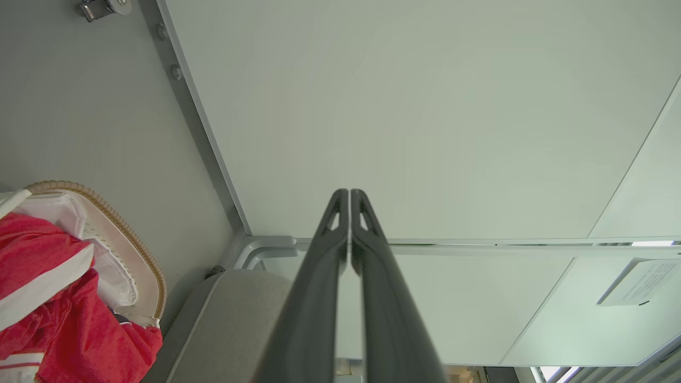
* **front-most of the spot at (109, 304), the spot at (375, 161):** the spot at (109, 304)
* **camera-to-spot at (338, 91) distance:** 24.5 inches
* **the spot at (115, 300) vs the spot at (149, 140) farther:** the spot at (149, 140)
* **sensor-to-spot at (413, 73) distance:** 23.1 inches
